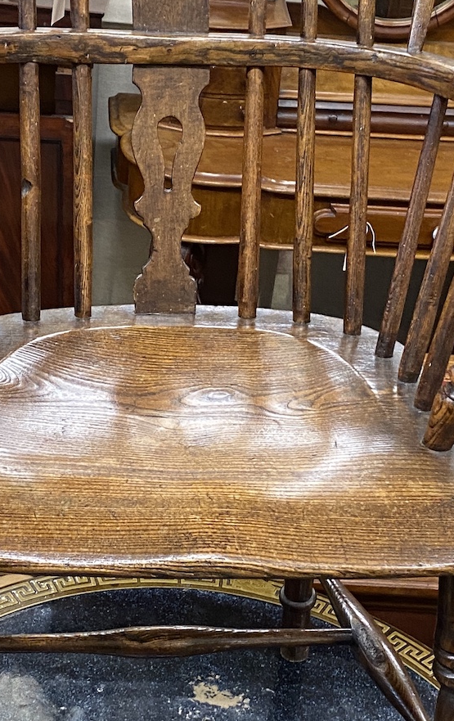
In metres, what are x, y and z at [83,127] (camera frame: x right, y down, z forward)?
(-0.16, -0.27, 1.36)

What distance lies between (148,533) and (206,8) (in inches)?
25.5

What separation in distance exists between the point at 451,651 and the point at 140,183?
4.13 feet

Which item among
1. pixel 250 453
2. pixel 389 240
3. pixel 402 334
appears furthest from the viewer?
pixel 402 334

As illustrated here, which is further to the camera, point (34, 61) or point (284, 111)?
point (284, 111)

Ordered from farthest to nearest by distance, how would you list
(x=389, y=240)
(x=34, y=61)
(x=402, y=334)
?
(x=402, y=334), (x=389, y=240), (x=34, y=61)

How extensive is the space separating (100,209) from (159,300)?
1327 millimetres

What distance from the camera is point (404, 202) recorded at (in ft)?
6.52

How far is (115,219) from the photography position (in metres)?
2.68

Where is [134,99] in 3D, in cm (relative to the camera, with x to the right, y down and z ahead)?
(-18, -51, 233)

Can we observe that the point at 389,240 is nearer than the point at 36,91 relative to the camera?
No

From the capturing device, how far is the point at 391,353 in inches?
52.1

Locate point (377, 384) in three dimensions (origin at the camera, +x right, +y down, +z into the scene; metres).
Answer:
(0.15, 0.02, 1.26)

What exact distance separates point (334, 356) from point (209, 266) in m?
1.28

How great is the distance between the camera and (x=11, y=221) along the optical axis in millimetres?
2281

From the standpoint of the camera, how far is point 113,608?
1.65m

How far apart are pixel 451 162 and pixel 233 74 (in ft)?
1.40

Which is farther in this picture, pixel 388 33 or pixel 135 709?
pixel 388 33

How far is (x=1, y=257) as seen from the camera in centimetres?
232

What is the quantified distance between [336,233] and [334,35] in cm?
53

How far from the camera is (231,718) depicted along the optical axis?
1.49 m

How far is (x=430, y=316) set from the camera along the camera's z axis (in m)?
1.21

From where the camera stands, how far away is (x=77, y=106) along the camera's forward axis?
1.34 meters
